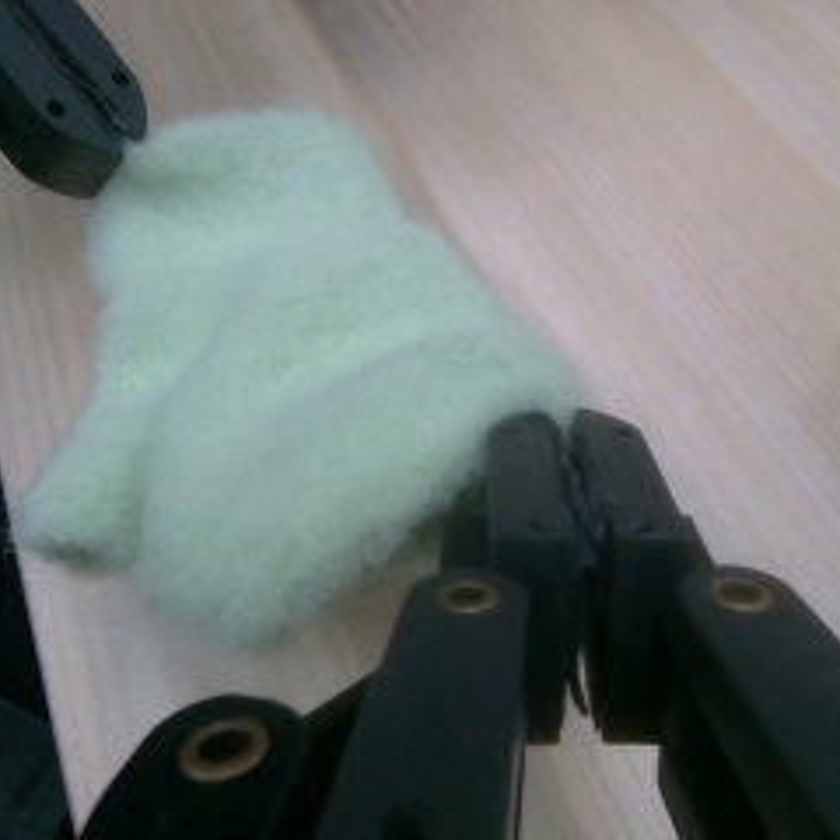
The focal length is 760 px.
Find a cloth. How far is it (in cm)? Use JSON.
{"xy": [313, 358], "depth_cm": 12.0}
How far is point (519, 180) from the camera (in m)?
0.181
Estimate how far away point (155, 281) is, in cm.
14.1
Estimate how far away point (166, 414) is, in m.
0.124
